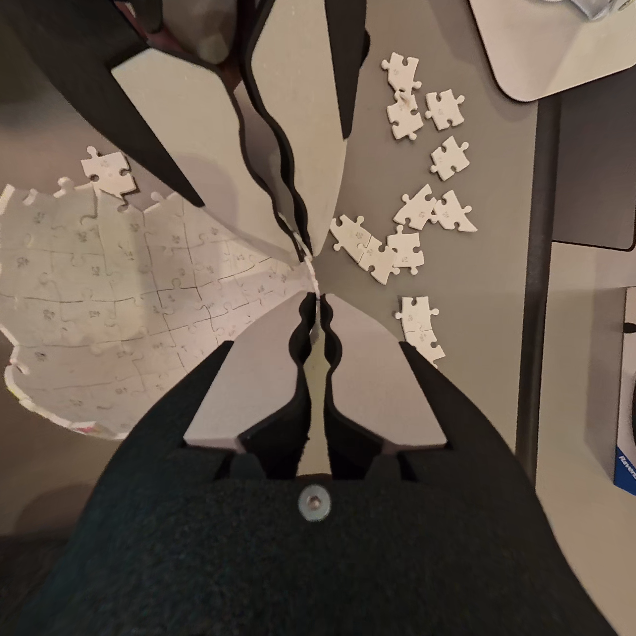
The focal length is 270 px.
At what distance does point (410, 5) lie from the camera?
221 mm

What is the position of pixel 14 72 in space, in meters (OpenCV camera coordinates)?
(-0.204, -0.165, 0.179)

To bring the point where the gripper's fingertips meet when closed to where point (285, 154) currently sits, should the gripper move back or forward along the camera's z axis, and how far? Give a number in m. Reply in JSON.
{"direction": "back", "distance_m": 0.039}

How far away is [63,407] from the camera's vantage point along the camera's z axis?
0.107 m

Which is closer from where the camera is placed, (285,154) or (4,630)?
(285,154)

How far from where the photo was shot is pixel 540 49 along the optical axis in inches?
9.30

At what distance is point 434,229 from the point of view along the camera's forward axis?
22.7 centimetres

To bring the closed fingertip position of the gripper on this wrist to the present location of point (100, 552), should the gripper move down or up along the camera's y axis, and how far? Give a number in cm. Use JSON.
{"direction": "down", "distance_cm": 5.0}

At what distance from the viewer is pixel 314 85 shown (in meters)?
0.089

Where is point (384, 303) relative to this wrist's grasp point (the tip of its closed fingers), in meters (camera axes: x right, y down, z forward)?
(0.055, -0.001, 0.078)

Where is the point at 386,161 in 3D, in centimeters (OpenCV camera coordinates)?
(5.7, -12.9, 22.0)

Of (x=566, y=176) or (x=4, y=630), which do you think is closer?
(x=4, y=630)

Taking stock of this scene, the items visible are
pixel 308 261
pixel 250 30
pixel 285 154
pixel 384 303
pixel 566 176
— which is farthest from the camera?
pixel 566 176

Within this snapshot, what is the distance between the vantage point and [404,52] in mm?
221

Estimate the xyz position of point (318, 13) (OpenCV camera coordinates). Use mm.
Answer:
(0, -89, 78)

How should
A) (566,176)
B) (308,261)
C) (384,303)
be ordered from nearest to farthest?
(308,261) < (384,303) < (566,176)

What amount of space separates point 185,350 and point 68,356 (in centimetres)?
6.0

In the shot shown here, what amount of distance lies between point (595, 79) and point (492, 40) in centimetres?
11.2

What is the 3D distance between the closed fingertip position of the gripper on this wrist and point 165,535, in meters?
0.112

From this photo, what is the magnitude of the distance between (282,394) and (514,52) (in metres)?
0.348

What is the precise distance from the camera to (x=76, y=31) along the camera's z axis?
0.065 meters

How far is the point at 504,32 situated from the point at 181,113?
0.312 meters

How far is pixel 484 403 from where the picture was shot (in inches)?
9.26

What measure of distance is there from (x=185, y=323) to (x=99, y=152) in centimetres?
13.5

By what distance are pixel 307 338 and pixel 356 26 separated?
10.3 centimetres

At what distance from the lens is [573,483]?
0.250 m

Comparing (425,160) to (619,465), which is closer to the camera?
(425,160)
